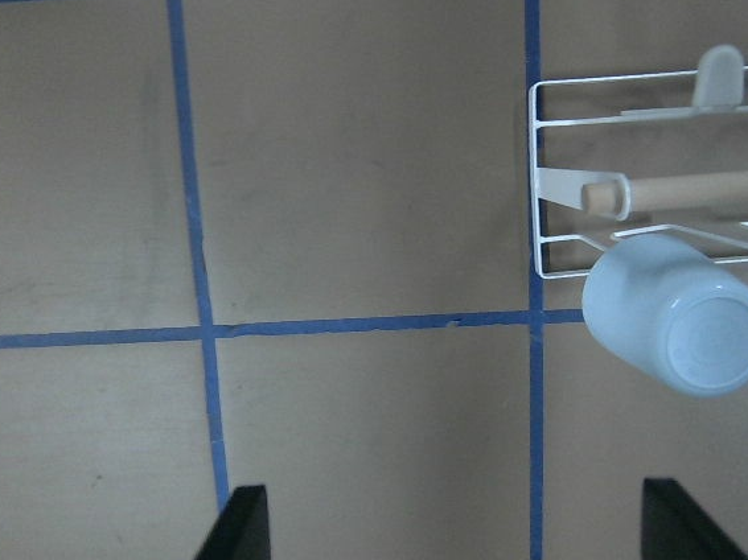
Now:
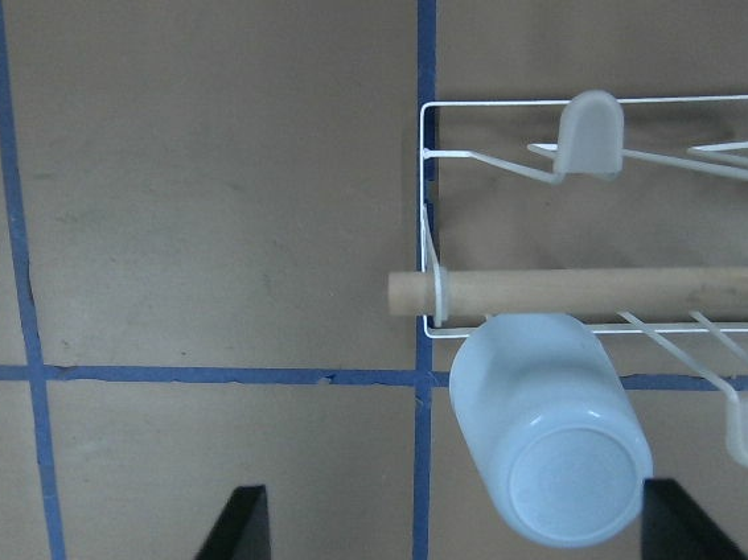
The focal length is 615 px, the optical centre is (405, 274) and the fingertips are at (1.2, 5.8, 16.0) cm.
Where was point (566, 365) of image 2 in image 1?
[693, 260]
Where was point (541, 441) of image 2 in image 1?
[689, 311]
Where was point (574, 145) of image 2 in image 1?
[708, 88]
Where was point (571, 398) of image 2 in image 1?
[705, 278]
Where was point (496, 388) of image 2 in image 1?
[640, 283]
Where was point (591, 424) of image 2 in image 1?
[725, 294]
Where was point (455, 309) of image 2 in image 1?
[638, 206]
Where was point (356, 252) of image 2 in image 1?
[477, 211]
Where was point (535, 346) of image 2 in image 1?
[664, 253]
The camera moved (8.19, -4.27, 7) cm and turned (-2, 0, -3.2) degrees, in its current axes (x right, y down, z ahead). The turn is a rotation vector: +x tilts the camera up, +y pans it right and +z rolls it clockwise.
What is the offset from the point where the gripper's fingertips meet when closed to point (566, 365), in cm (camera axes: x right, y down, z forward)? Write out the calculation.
Same point in image 1: (693, 260)
Lens distortion: small
Corrected for the turn = (693, 260) rotated by (2, 0, 3.2) degrees = (694, 255)
Parallax in x = 694 - 566 = 128 px
Pixels from centre = 694 - 405 = 289 px
Depth = (focal length × move right - pixels from centre × move ahead) / parallax = (615 × 8.19 - 289 × 7) / 128 = (5036.85 - 2023) / 128 = 3013.85 / 128 = 23.5 cm
Right of the camera = (x - centre x) × depth / focal length = (566 - 405) × 23.5 / 615 = 6.2 cm
Down from the camera = (y - centre y) × depth / focal length = (365 - 274) × 23.5 / 615 = 3.5 cm
Offset = (right, down, depth) - fingertips = (6.2, 3.5, 23.5) - (1.2, 5.8, 16.0) = (5.0, -2.3, 7.5) cm
Would the fingertips close on that exact spot? no
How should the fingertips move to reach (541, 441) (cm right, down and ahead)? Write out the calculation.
Same point in image 1: (689, 311)
Lens distortion: small
Corrected for the turn = (689, 311) rotated by (2, 0, 3.2) degrees = (687, 305)
Parallax in x = 687 - 541 = 146 px
Pixels from centre = 687 - 405 = 282 px
Depth = (focal length × move right - pixels from centre × move ahead) / parallax = (615 × 8.19 - 282 × 7) / 146 = (5036.85 - 1974) / 146 = 3062.85 / 146 = 21.0 cm
Right of the camera = (x - centre x) × depth / focal length = (541 - 405) × 21.0 / 615 = 4.6 cm
Down from the camera = (y - centre y) × depth / focal length = (441 - 274) × 21.0 / 615 = 5.7 cm
Offset = (right, down, depth) - fingertips = (4.6, 5.7, 21.0) - (1.2, 5.8, 16.0) = (3.4, -0.1, 5.0) cm
Would the fingertips close on that exact spot? no
